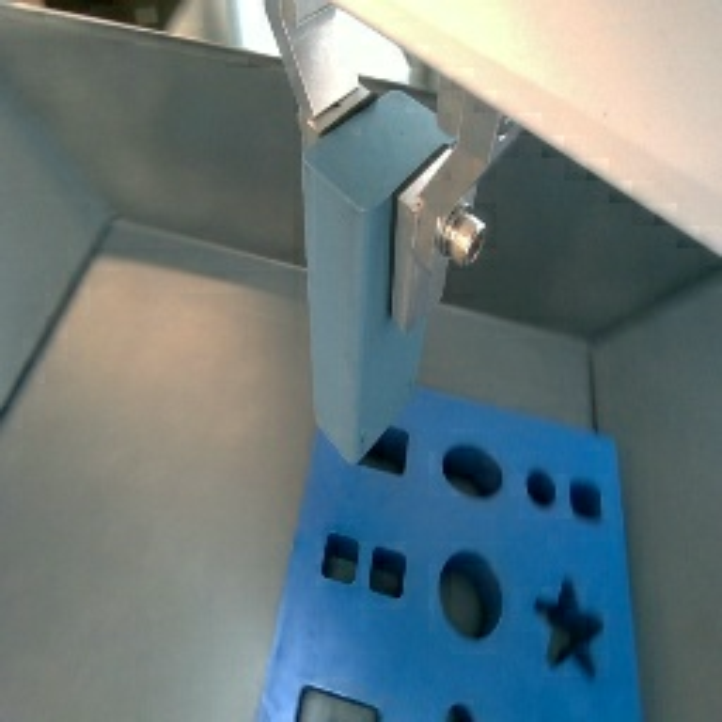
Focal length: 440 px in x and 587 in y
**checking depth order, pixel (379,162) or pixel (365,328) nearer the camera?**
Pixel (379,162)

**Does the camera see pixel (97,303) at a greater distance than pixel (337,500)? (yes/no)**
Yes

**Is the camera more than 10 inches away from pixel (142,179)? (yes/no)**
Yes

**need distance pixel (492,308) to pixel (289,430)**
Roughly 8.7 inches

